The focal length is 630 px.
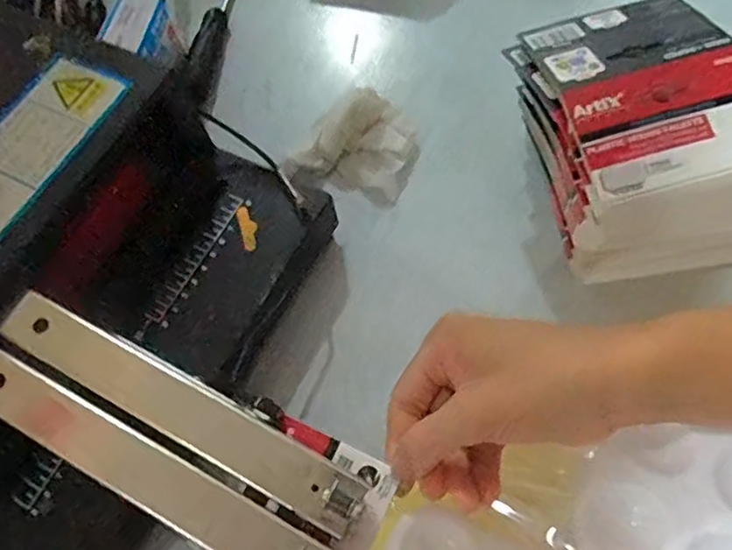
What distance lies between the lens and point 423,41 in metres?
0.50

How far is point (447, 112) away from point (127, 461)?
0.33 metres

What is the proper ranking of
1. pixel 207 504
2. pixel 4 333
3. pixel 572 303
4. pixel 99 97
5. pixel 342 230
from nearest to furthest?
pixel 207 504 → pixel 4 333 → pixel 99 97 → pixel 572 303 → pixel 342 230

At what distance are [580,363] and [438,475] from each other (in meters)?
0.08

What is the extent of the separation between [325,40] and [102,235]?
10.80 inches

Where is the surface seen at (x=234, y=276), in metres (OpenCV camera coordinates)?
(-0.080, 0.001, 0.379)

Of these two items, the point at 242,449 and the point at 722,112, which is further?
the point at 722,112

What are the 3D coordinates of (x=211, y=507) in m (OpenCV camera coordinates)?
(-0.065, 0.098, 0.265)

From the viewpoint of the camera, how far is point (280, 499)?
266 mm

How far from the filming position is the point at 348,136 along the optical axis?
446mm

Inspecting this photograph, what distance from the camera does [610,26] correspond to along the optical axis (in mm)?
362

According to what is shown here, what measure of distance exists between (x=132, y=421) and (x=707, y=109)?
0.32 m

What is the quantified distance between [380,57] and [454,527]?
35.8 centimetres

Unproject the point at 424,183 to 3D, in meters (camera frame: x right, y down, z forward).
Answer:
(0.042, -0.065, 0.447)

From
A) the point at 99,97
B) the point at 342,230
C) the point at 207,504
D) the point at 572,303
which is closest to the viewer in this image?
the point at 207,504

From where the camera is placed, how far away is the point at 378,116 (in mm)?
454

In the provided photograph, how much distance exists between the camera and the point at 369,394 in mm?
372

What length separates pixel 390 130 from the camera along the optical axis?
0.45m

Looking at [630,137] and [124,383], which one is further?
[630,137]

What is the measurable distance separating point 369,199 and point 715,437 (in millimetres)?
253

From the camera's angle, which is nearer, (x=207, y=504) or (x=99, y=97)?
(x=207, y=504)

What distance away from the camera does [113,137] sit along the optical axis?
34.5 cm

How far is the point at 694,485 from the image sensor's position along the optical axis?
0.905 ft
